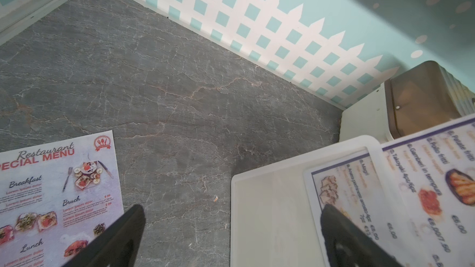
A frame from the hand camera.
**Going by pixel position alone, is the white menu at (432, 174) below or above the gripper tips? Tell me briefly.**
The white menu at (432, 174) appears above the gripper tips in the image.

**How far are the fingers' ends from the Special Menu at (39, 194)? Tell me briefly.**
About 26.5 centimeters straight-line.

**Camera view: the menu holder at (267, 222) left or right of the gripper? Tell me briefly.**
The answer is right.

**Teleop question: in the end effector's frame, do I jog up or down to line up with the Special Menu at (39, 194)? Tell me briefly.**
It's down in the gripper's frame.

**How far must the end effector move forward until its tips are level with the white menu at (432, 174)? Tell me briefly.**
4.3 centimeters forward.

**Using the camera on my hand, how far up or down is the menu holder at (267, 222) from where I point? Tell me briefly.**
13.6 centimeters down relative to the gripper axis.

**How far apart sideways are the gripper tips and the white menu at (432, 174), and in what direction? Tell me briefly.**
About 15.8 centimeters right, I think.

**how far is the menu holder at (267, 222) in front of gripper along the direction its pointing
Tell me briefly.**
About 8.7 centimeters along the axis.

